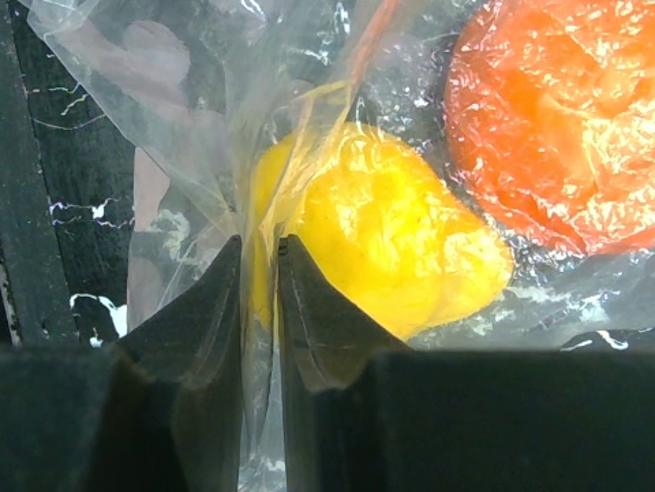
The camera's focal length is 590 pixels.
What is the current distance between the fingertips and the orange located at column 598, row 103? -> Around 95 mm.
how far left or right do the fingers have to go to be in line with the lemon located at column 386, row 226 -> 36 mm right.
if the hand moves 30 mm straight ahead, does it still fall short of the lemon located at column 386, row 226
Answer yes or no. -> No.
